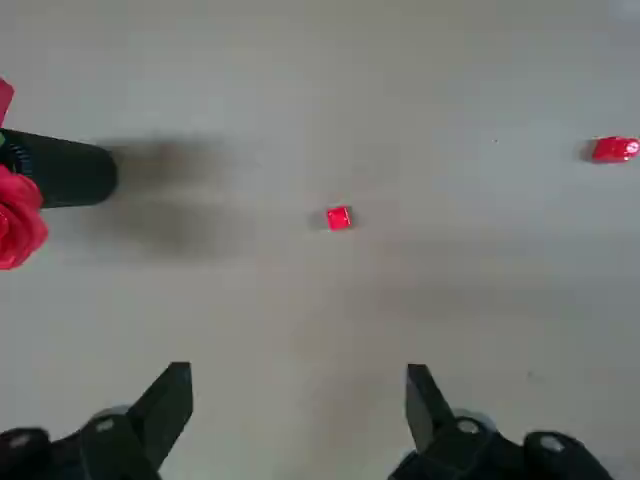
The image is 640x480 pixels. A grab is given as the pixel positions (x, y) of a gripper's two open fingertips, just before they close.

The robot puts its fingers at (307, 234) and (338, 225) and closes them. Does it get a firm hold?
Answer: No

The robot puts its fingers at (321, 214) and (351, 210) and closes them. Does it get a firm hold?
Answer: Yes

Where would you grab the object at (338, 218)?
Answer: [[322, 221], [353, 213]]

